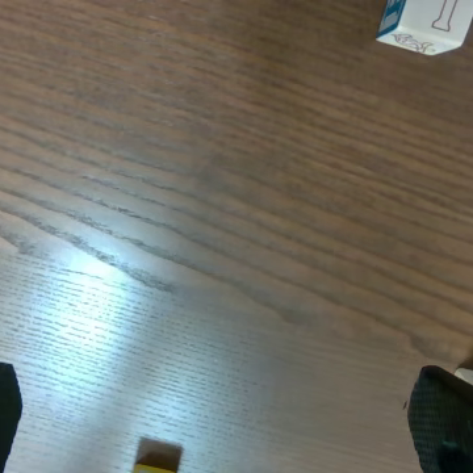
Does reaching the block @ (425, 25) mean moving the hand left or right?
That's right.
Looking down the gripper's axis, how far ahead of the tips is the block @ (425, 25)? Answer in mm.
I'd say 135 millimetres.
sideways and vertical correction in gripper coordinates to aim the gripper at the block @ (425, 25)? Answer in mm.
Go 94 millimetres right and 74 millimetres up.
